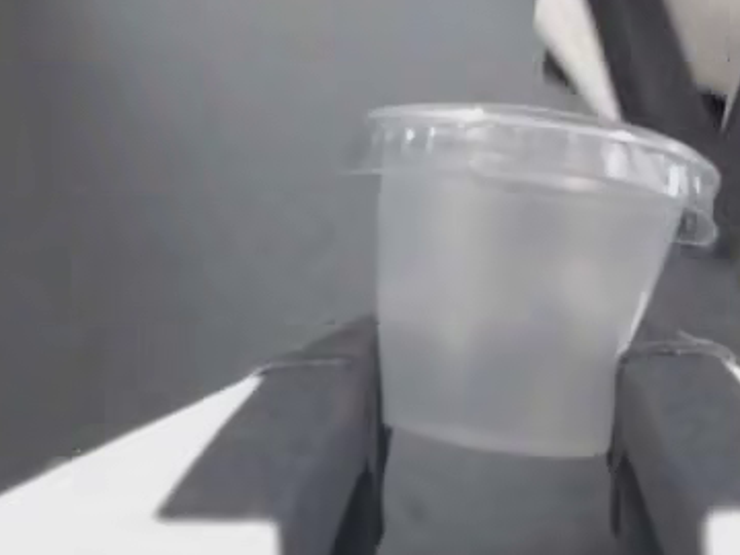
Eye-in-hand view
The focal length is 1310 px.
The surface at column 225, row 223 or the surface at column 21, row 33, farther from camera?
surface at column 21, row 33
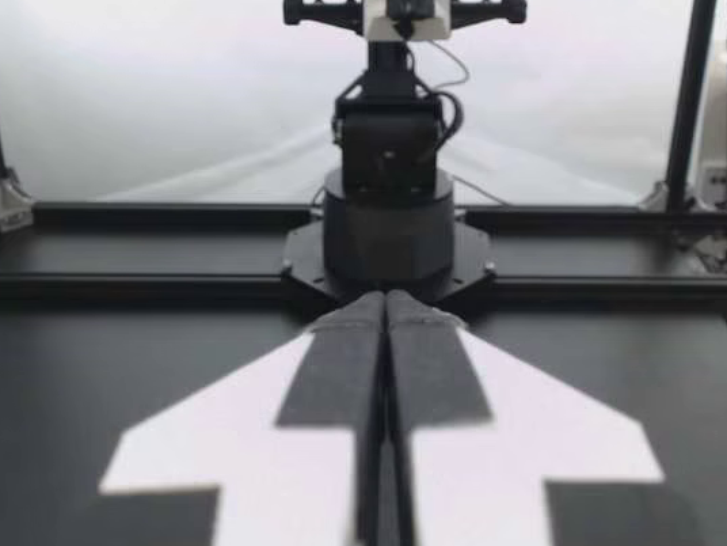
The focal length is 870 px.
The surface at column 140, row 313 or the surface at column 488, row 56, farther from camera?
surface at column 488, row 56
